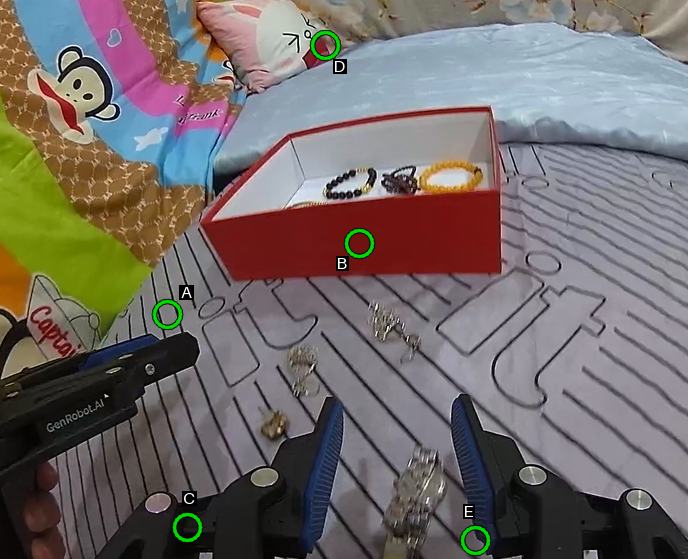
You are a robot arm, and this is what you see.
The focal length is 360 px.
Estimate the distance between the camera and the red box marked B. Measured from the camera, the red box marked B is 25.0 centimetres away.
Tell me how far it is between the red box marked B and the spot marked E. A straight line from the red box marked B to the spot marked E would be 19.4 centimetres long.
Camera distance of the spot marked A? The estimated depth of the spot marked A from the camera is 32.1 centimetres.
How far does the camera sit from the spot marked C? Along the camera's viewing axis, the spot marked C is 6.3 centimetres out.
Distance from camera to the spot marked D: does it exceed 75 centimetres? Yes
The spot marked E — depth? From the lens, the spot marked E is about 12.4 centimetres away.
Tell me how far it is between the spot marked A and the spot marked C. Between the spot marked A and the spot marked C, the distance is 29.1 centimetres.
